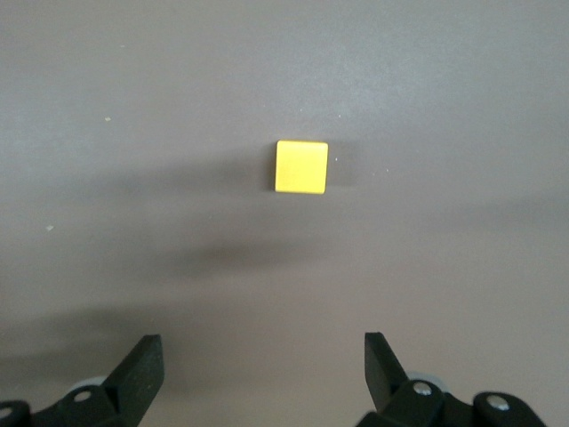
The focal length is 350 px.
Looking at this photo, is the spot at pixel 424,393 farther from the camera than the spot at pixel 241,206? Nope
Compute the depth of the spot at pixel 217,391 in camera coordinates. No need to be exact. 0.46 metres
Determine whether the spot at pixel 10,175 is positioned at a distance of less than 0.26 metres from the camera. Nope
How much distance separates the camera from the spot at pixel 514,286? No need to be exact. 0.42 metres
What is the depth value of the spot at pixel 511,310? No need to be exact. 0.42 metres
